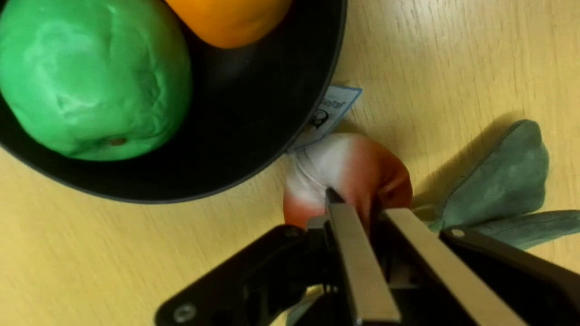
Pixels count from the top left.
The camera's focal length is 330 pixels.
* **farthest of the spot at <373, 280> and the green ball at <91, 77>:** The green ball at <91, 77>
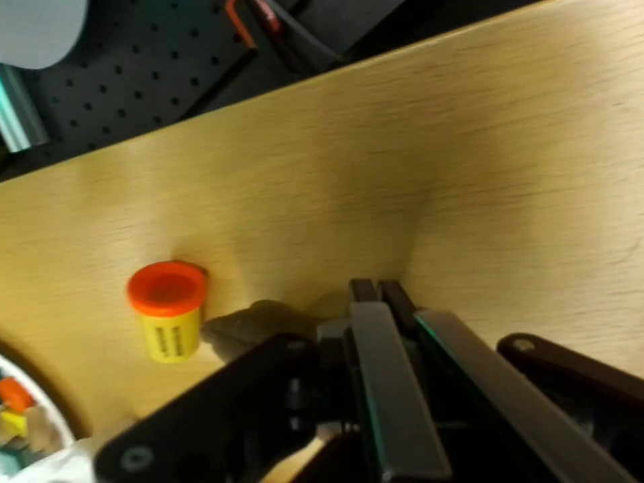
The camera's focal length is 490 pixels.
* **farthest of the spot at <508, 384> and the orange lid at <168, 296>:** The orange lid at <168, 296>
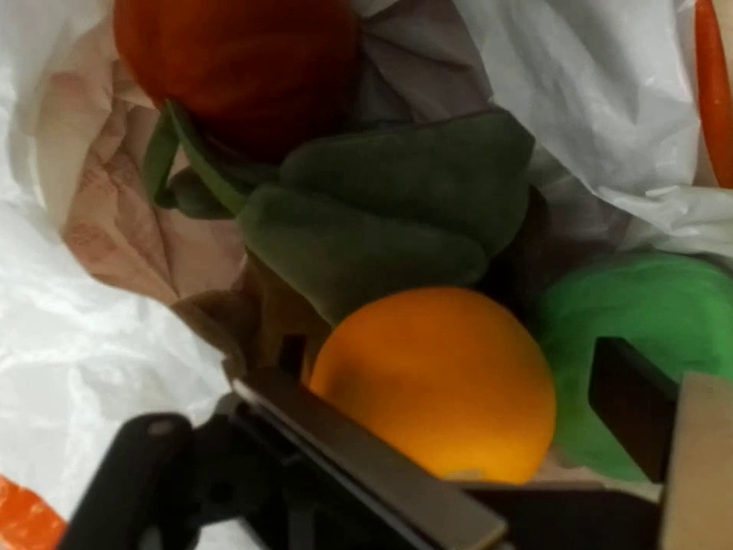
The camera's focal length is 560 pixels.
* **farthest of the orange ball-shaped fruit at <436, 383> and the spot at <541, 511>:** The orange ball-shaped fruit at <436, 383>
